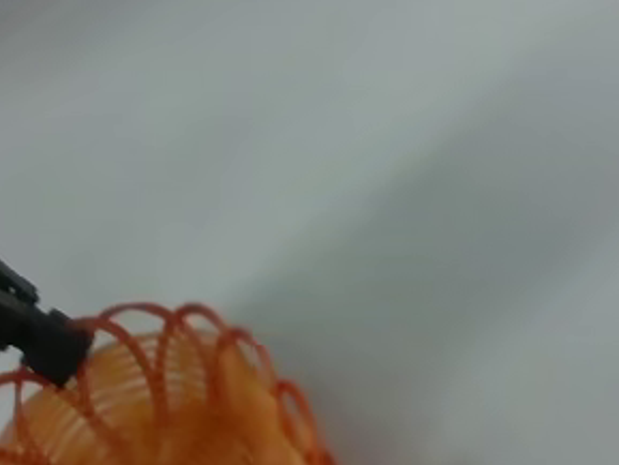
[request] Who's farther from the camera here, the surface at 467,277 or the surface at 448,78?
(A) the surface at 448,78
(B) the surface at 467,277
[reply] (A) the surface at 448,78
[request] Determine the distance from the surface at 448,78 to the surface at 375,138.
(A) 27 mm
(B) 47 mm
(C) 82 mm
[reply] (B) 47 mm
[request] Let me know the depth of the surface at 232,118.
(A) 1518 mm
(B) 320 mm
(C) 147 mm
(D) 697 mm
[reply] (D) 697 mm
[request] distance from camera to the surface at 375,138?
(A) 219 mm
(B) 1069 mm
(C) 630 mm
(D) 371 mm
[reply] (C) 630 mm
